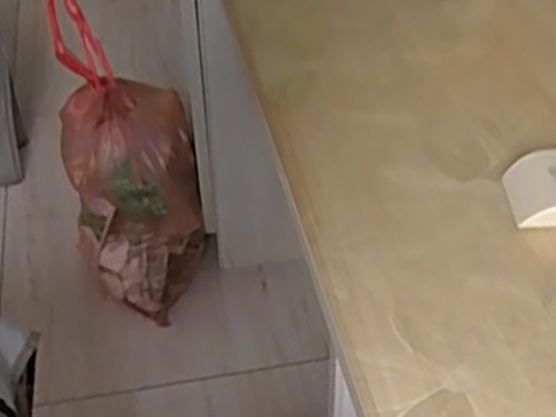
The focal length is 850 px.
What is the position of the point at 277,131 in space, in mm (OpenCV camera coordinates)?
(0, -49, 541)

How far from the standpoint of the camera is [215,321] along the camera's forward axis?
4.330 ft

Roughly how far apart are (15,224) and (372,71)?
1.047 metres

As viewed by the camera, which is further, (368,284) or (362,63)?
(362,63)

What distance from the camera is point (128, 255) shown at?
1.242m

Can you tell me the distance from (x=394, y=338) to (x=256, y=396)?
2.674ft

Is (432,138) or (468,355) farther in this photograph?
(432,138)

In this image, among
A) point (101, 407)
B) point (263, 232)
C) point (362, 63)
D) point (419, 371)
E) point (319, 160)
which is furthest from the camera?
point (263, 232)

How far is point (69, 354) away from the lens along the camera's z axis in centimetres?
128.1

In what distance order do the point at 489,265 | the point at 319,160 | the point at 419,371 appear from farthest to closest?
the point at 319,160, the point at 489,265, the point at 419,371

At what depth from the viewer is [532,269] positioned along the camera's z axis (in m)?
0.430

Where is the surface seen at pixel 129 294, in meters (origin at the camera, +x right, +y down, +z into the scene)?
(-0.223, 0.129, 1.256)

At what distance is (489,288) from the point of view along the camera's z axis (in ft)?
1.373

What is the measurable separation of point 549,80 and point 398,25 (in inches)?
4.43

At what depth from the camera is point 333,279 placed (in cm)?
42.4

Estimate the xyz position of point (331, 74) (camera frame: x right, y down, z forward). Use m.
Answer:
(0.035, -0.089, 0.571)

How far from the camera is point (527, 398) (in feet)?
1.219

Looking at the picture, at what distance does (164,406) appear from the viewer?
1192 mm

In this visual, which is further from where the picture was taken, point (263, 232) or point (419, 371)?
point (263, 232)

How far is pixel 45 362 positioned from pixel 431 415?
101.2 cm

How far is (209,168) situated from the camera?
1292 millimetres

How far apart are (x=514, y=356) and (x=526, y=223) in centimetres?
8.9

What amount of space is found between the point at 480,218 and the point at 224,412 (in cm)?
79.8
